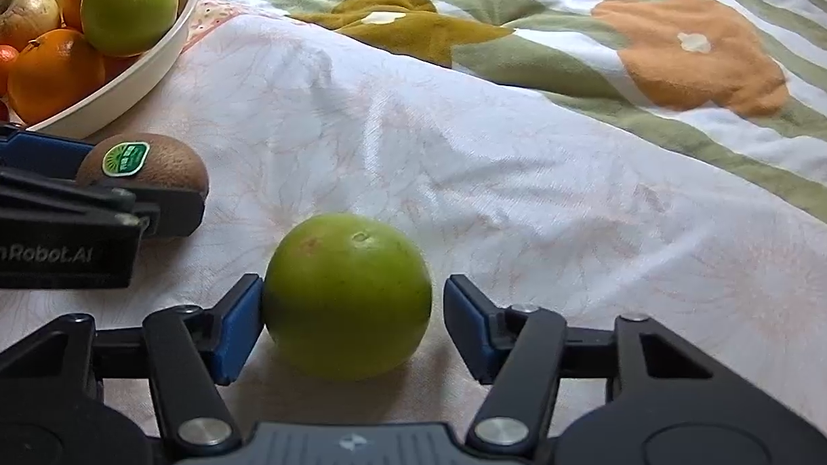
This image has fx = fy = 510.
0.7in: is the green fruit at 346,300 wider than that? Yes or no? Yes
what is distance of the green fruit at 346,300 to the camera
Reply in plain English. 4.7in from the camera.
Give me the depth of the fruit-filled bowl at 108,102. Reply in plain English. Roughly 9.3in from the viewpoint.
